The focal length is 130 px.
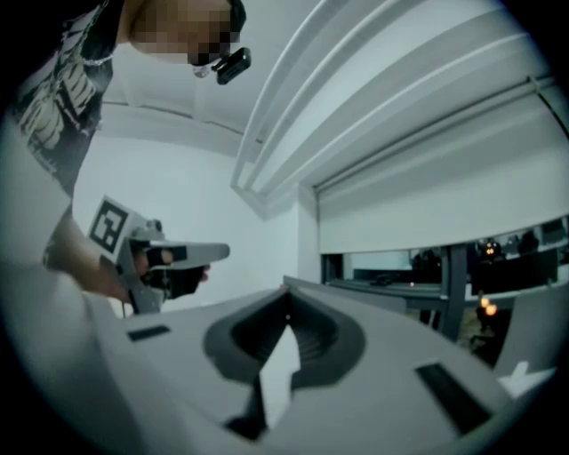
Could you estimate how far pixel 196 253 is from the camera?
0.148 meters

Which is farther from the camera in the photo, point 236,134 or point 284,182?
point 236,134

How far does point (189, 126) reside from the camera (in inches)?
58.11

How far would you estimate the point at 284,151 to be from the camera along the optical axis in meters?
1.192

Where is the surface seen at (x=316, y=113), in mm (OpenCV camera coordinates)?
(200, -813, 795)

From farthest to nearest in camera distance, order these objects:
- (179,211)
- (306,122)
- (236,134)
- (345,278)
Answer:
1. (236,134)
2. (179,211)
3. (345,278)
4. (306,122)

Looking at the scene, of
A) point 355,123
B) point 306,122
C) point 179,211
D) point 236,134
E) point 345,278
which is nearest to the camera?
point 355,123

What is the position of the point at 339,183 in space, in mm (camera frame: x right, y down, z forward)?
(410, -337, 1018)

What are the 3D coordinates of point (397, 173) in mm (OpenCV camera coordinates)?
(626, -295, 613)

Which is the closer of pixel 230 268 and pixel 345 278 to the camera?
pixel 345 278

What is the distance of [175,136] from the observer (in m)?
1.340

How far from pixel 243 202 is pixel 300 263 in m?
1.153

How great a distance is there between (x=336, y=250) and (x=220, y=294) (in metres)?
1.317

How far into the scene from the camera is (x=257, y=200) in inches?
71.78

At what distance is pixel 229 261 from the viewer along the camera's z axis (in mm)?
1448

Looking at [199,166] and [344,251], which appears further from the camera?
[199,166]

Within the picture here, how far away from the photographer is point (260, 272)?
5.263 feet

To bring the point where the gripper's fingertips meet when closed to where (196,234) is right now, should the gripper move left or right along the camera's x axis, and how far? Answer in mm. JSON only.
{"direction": "left", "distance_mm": 1021}

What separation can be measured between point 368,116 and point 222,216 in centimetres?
165.8

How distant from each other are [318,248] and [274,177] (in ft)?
3.005

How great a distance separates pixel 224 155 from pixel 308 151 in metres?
1.341

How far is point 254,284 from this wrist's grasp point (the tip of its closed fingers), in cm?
163.2

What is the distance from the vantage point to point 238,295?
55.32 inches

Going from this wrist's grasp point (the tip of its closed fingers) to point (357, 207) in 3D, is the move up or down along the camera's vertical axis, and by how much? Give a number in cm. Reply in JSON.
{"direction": "up", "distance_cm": 17.3}

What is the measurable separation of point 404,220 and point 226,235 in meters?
1.636

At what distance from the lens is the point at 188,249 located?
14.0cm

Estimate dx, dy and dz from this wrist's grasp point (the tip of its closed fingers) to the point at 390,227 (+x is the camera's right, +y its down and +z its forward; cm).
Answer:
(57.1, -4.2, 52.7)
